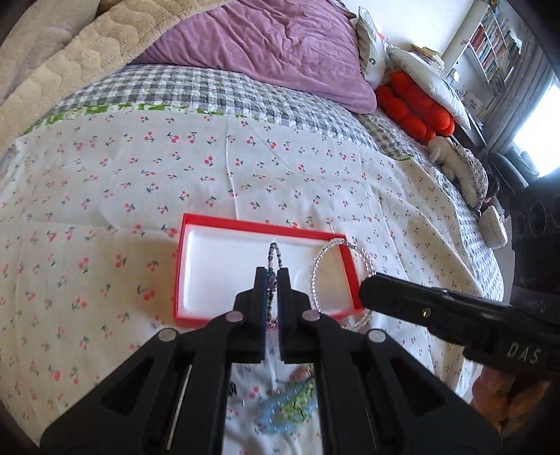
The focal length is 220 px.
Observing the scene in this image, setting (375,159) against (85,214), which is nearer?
(85,214)

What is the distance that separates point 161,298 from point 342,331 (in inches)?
6.85

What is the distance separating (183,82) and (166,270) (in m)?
0.333

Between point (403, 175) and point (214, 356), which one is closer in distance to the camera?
point (214, 356)

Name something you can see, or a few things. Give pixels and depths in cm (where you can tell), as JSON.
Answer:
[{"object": "dark beaded bracelet", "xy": [275, 250]}, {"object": "cherry-print sheet", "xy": [315, 175], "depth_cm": 35.8}, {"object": "purple duvet", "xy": [263, 46], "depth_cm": 43.0}, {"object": "red box", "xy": [180, 277], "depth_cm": 16.3}]

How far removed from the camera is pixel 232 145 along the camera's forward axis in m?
0.312

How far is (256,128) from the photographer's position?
326 mm

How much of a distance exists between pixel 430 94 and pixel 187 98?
0.818 metres

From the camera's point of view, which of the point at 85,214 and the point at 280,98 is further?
the point at 280,98

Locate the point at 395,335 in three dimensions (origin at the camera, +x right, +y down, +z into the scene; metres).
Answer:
(0.180, 0.165, 0.241)

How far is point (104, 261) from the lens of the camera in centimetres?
16.4

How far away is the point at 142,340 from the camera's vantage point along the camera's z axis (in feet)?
0.468

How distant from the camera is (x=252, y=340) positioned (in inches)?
2.74

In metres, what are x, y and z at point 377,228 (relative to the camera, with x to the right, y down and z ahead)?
(0.189, 0.013, 0.351)

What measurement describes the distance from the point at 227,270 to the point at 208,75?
402 millimetres

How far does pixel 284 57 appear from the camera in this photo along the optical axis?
46.2cm

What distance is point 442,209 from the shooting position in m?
0.432

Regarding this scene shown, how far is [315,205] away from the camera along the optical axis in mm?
315
